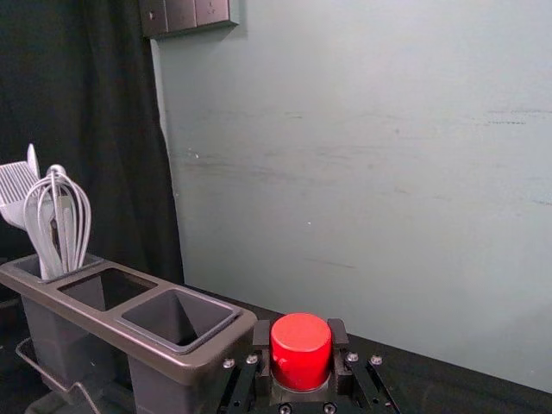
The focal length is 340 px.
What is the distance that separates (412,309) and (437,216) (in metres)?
0.210

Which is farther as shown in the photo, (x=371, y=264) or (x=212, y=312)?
(x=371, y=264)

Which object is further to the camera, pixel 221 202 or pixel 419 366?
pixel 221 202

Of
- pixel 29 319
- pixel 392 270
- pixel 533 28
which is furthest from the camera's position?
pixel 392 270

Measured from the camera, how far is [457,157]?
1.958 feet

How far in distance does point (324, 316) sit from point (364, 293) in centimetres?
12.6

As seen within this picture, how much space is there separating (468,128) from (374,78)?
0.188 m

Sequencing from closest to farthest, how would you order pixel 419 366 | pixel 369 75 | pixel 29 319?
pixel 29 319
pixel 419 366
pixel 369 75

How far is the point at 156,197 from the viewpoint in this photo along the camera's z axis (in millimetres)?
899

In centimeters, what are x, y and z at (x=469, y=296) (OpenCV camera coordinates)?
(37.2, 17.0, 64.6)

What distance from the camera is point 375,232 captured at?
0.703 m

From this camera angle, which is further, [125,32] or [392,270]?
[125,32]

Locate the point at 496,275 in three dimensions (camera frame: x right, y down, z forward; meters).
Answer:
(0.403, 0.124, 0.615)

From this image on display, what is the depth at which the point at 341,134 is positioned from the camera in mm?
685

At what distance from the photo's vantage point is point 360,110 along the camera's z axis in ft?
2.151

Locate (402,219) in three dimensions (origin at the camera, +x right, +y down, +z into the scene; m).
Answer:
(0.251, 0.023, 0.670)

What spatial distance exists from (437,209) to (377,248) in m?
0.145

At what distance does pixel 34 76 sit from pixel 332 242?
2.389ft

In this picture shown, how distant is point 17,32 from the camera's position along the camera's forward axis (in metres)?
0.675

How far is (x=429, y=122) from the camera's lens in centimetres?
60.4

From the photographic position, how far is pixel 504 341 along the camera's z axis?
0.637 metres

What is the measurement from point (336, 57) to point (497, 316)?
577mm

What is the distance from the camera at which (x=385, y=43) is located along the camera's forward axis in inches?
23.81
